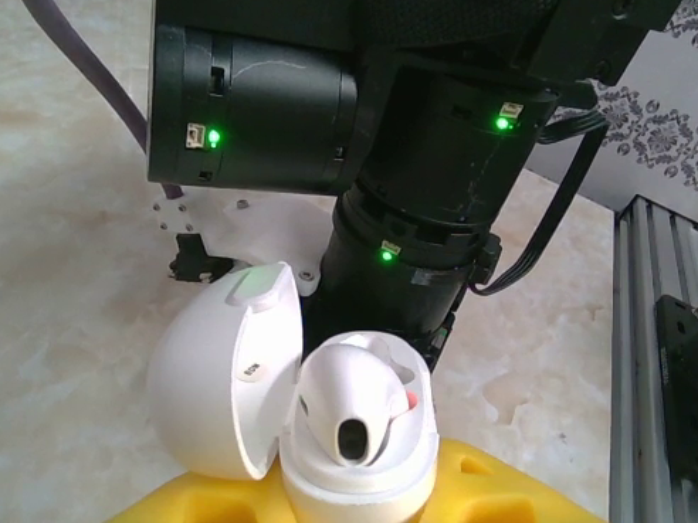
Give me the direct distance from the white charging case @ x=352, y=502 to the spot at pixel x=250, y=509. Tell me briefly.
About 0.012 meters, straight-line.

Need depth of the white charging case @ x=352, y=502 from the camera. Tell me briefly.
About 0.063 meters.

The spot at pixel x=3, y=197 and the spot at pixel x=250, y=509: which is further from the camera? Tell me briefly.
the spot at pixel x=3, y=197

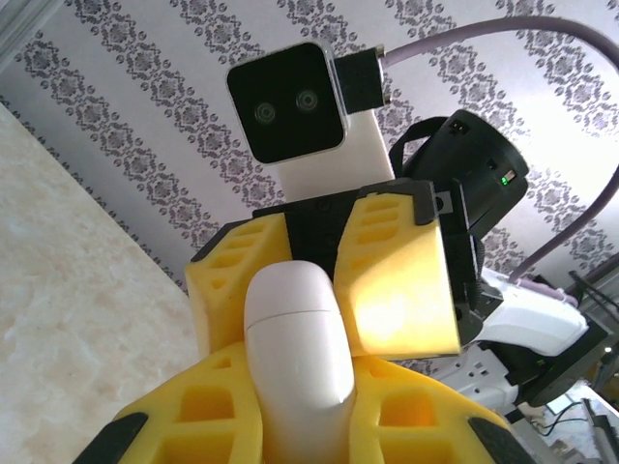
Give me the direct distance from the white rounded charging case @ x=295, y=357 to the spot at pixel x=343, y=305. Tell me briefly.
About 0.019 meters, straight-line.

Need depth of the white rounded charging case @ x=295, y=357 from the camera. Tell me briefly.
About 0.068 meters.

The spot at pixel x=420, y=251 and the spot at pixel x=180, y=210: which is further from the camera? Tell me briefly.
the spot at pixel x=180, y=210

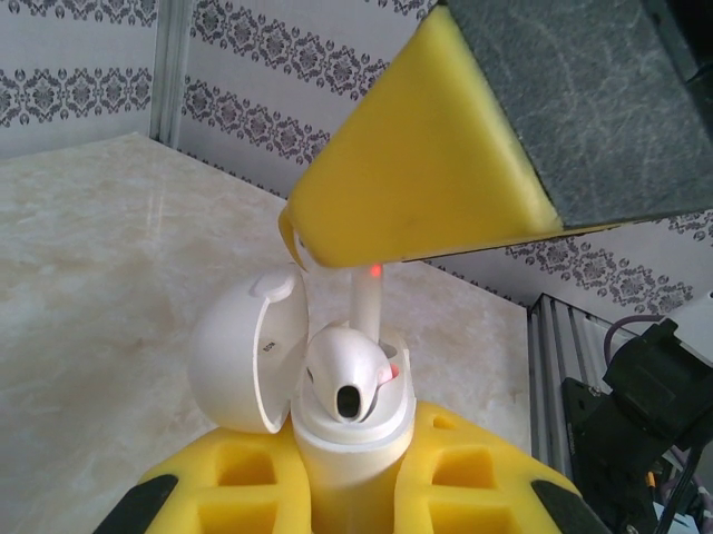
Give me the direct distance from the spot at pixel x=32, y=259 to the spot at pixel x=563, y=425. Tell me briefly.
About 0.561 meters, straight-line.

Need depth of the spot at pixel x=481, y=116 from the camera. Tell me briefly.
About 0.058 meters.

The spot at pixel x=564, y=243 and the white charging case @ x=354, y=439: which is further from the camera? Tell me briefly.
the spot at pixel x=564, y=243

